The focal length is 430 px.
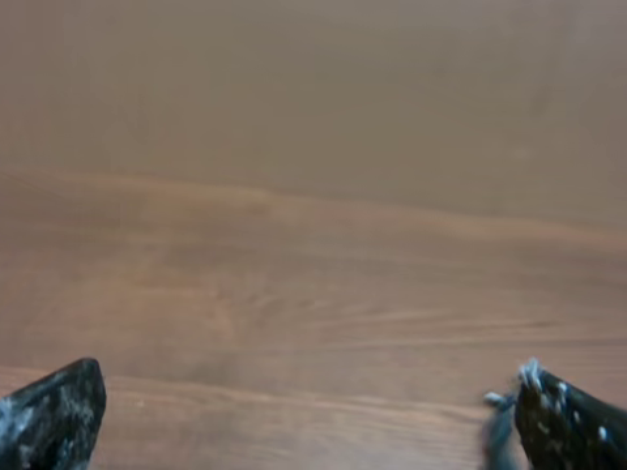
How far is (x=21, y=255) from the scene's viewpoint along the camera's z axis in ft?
1.537

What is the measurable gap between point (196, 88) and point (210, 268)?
260 mm

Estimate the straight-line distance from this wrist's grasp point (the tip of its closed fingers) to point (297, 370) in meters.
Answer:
0.297

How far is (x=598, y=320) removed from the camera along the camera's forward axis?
1.580ft

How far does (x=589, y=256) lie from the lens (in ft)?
1.971

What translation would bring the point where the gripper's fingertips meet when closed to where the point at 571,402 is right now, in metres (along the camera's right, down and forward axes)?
(0.047, -0.003, -0.019)

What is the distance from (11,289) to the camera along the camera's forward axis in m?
0.423

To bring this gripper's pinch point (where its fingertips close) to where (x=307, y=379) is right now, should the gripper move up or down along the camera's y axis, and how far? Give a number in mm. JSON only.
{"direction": "down", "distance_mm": 93}

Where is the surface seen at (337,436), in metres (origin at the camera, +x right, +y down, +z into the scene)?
(0.019, 0.157, 0.329)

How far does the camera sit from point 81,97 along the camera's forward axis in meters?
0.588

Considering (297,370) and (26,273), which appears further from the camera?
(26,273)

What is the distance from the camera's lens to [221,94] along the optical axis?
1.911ft

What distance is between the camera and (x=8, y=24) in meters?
0.541

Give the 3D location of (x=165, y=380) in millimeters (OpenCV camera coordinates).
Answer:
(-124, 122, 356)

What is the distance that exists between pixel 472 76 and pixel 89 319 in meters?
0.544

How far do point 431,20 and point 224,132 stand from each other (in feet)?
1.031

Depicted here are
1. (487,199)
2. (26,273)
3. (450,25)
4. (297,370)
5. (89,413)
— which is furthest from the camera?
(487,199)

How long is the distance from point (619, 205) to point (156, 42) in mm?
733

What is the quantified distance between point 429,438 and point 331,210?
35.9 cm

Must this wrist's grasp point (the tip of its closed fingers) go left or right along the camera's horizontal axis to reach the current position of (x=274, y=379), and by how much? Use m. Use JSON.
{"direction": "left", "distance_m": 0.033}

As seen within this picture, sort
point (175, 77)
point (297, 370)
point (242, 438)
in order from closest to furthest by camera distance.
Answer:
point (242, 438) < point (297, 370) < point (175, 77)

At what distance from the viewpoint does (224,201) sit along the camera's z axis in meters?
0.616

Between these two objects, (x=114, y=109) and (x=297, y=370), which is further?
(x=114, y=109)

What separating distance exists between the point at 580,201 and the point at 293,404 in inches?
22.68

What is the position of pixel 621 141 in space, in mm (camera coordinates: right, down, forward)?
(452, -137, 615)

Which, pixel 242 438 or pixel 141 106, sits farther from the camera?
pixel 141 106

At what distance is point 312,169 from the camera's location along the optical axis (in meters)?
0.638
